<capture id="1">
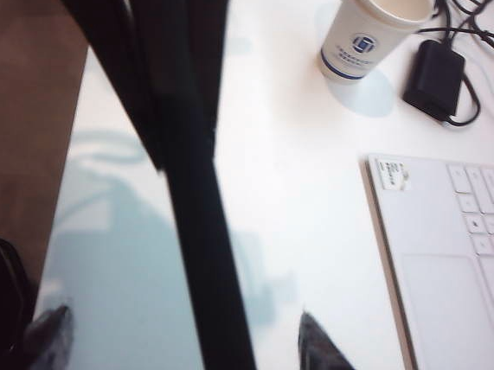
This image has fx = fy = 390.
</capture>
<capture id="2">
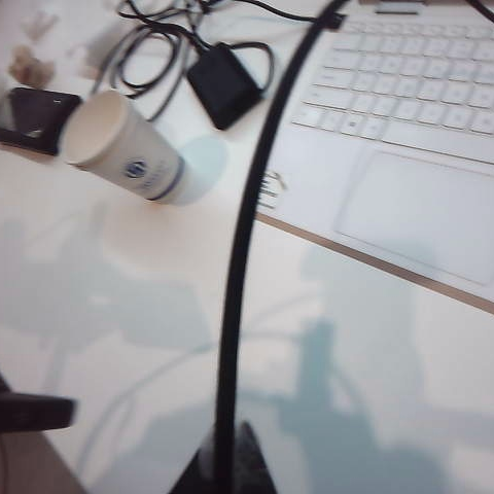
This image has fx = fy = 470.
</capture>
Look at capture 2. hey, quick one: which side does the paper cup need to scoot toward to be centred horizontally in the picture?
Right.

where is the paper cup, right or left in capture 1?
Right.

